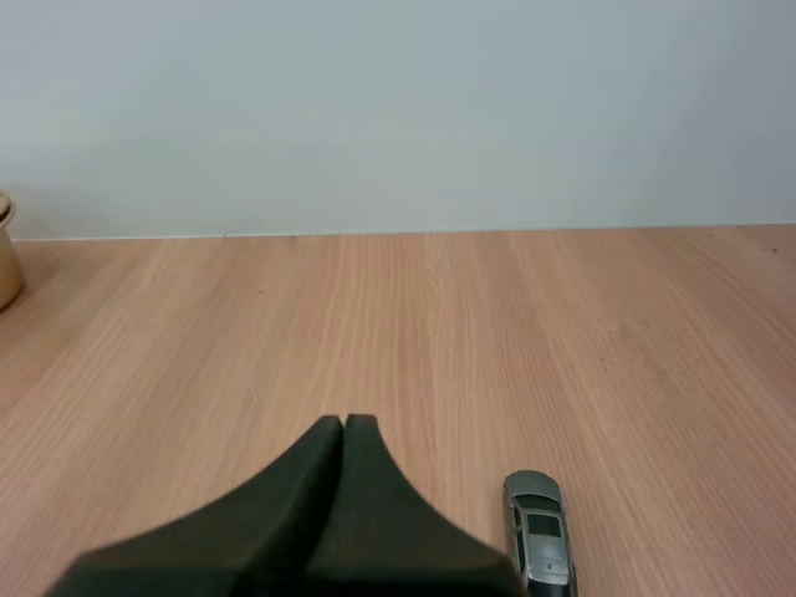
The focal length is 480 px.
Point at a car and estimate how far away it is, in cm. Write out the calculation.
Pixel: (540, 550)
Edge pixels: (509, 540), (566, 530)
Span in the image = sqrt((566 - 509)^2 + (540 - 530)^2) = 58 px
Real span ≈ 2.4 cm
Depth = focal length * real span / span in the image = 480 * 2.4 / 58 = 19.9 cm
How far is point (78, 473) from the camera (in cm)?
25.9
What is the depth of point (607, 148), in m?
0.438
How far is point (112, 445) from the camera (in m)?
0.273
